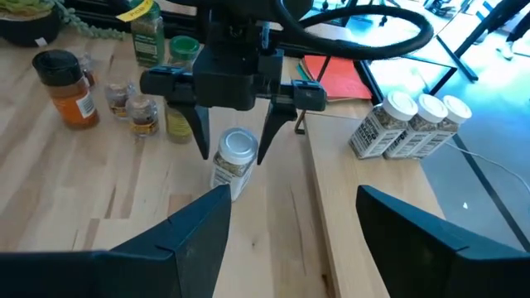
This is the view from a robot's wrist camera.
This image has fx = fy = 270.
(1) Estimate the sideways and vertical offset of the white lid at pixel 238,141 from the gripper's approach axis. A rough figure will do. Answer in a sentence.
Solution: Move the gripper 5 cm to the left and 4 cm down.
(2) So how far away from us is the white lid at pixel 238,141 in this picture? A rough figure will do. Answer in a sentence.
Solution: From where the picture was taken, the white lid at pixel 238,141 is about 30 cm away.
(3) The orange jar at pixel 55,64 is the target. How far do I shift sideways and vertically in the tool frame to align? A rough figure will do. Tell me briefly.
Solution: Shift 26 cm to the left and 4 cm up.
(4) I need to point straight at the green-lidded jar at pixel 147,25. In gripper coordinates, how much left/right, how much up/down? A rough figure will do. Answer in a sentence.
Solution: Move the gripper 21 cm to the left and 10 cm up.
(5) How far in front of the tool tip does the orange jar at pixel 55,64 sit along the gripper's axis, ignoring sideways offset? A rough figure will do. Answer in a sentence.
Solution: Depth-wise, along the approach, the orange jar at pixel 55,64 lies in front of the fingers by 23 cm.
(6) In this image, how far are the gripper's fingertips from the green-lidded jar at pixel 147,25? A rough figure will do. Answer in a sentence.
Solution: The distance from the fingertips to the green-lidded jar at pixel 147,25 is 44 cm.
